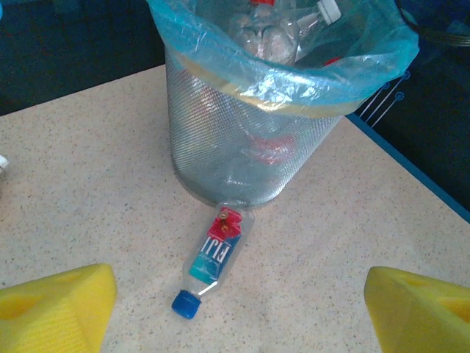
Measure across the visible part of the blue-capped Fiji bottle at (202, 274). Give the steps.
True span ≈ 15.7 cm
Edge pixels: (180, 314), (240, 208)
Span in the image = √((240 - 180)² + (314 - 208)²) = 122 px
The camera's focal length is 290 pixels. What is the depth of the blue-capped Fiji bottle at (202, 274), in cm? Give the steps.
Depth = focal length × true span / span in the image = 290 × 15.7 / 122 = 37.3 cm
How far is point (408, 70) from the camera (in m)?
0.55
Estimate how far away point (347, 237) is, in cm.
48.0
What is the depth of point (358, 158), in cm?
58.8
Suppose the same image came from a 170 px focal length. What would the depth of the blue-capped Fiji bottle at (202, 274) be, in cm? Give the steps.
Depth = focal length × true span / span in the image = 170 × 15.7 / 122 = 21.9 cm
